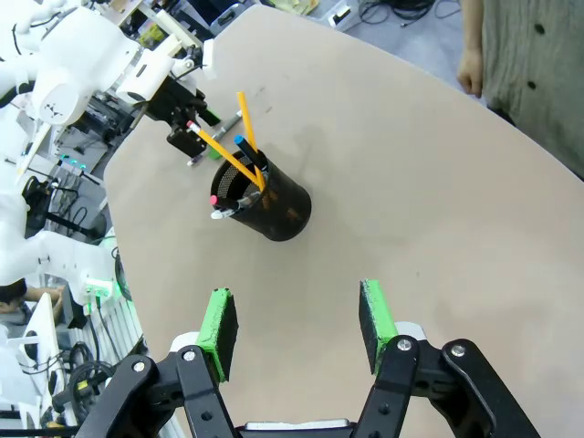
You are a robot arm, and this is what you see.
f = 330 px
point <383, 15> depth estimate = 160.3 cm
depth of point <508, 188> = 29.7 cm
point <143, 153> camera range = 68.1 cm
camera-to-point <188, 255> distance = 49.9 cm
